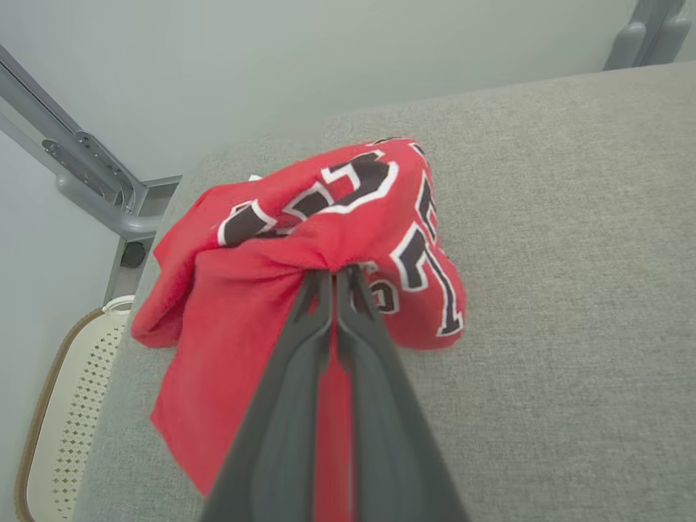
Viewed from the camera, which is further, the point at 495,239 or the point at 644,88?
the point at 644,88

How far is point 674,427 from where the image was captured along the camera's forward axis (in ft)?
0.58

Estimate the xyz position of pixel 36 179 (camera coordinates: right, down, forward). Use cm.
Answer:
(-50.8, -13.3, 52.6)

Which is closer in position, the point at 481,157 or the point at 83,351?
the point at 481,157

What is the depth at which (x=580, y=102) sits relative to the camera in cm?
30.0

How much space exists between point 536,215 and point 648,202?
0.07 meters

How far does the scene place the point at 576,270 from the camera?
221mm

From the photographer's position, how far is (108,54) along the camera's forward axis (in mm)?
529

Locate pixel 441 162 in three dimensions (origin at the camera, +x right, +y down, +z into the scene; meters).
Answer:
(0.074, -0.079, 0.286)

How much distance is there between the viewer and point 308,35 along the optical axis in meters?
0.53

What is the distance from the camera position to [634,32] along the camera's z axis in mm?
535

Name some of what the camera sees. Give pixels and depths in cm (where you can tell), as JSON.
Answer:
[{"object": "garment", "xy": [307, 218]}, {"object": "white perforated basket", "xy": [69, 406], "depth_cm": 49.6}]

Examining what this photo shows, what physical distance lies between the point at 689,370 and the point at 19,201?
0.76m

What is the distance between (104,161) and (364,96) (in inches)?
21.76

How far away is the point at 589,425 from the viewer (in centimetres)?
18.3

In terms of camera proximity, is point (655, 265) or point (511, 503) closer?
point (511, 503)

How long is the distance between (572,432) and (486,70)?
0.58 m

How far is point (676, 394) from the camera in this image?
18.2 centimetres
